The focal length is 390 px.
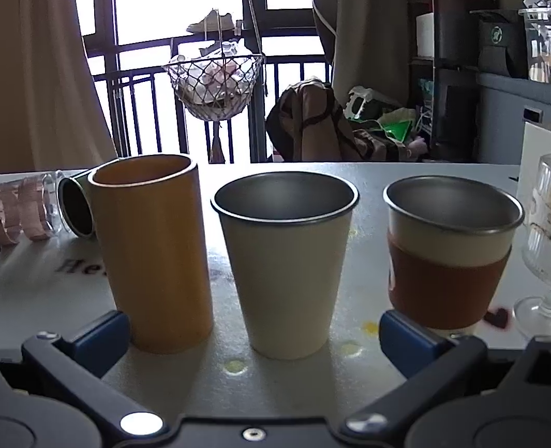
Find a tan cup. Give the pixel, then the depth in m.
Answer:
(154, 253), 0.215 m

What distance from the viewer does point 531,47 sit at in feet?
2.73

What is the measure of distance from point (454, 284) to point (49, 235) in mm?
428

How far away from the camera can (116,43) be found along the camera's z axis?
6.301ft

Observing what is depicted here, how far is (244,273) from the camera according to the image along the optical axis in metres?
0.22

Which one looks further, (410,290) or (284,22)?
(284,22)

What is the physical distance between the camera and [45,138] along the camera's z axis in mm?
1974

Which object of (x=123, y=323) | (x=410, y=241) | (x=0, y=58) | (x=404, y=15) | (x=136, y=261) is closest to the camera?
(x=123, y=323)

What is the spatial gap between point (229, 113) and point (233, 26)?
0.76m

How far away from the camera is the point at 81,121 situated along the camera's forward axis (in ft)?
6.46

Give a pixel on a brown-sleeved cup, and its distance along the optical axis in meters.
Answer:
(449, 253), 0.181 meters

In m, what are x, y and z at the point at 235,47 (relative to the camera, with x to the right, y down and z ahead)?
(-0.140, -0.639, 1.295)

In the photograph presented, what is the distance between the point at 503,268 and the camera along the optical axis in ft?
0.62

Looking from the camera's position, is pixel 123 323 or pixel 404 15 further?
pixel 404 15

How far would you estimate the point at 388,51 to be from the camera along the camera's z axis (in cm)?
170.9

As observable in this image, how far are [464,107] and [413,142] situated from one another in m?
0.25

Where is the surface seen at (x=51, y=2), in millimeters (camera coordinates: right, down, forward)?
(-1259, -1259, 1650)

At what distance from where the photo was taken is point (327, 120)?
40.13 inches

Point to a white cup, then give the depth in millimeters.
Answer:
[286,263], 200 millimeters

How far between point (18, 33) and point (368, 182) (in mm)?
2300
